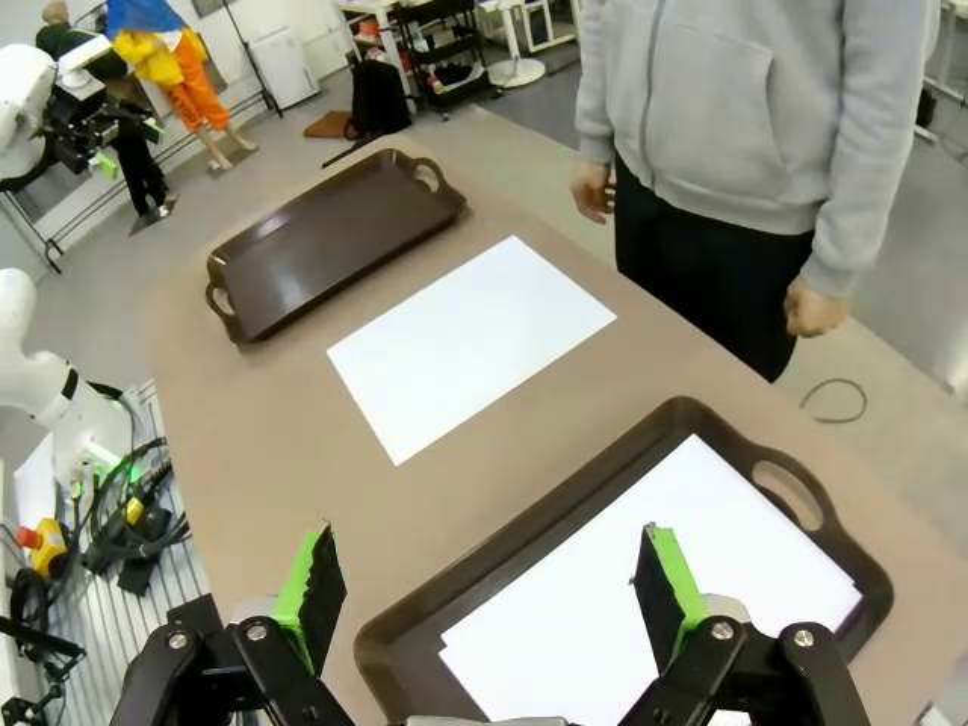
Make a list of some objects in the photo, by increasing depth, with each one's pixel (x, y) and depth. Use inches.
1. white paper sheet: [567, 637], 16.1 in
2. brown serving tray: [397, 652], 17.0 in
3. white paper sheet: [424, 368], 24.5 in
4. red emergency stop button: [26, 537], 26.0 in
5. brown serving tray: [369, 214], 32.8 in
6. white paper sheet: [34, 483], 33.7 in
7. clothed mannequin: [164, 50], 96.0 in
8. black backpack: [380, 100], 109.7 in
9. clothed mannequin: [145, 180], 119.1 in
10. white cabinet: [279, 56], 130.7 in

